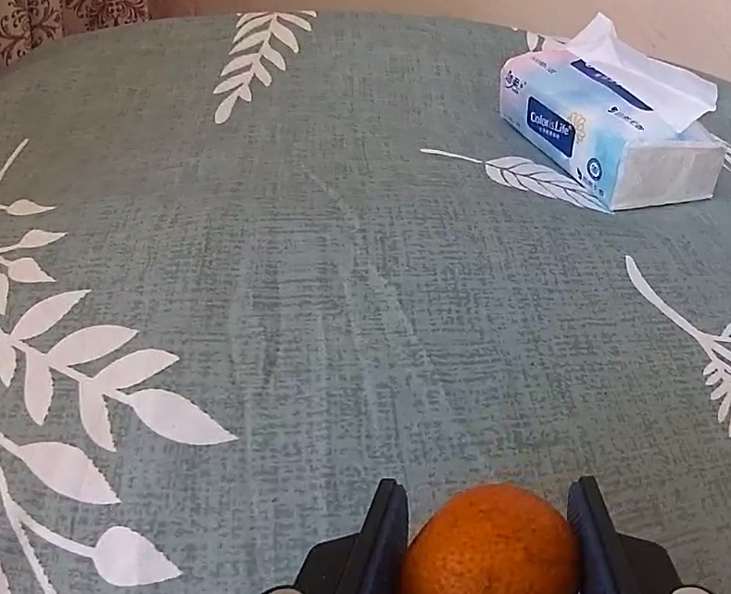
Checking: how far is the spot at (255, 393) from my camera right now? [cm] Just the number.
19.2

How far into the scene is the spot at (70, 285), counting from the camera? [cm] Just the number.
22.6

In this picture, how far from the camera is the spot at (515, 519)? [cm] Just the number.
9.4

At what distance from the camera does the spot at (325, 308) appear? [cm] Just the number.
22.3

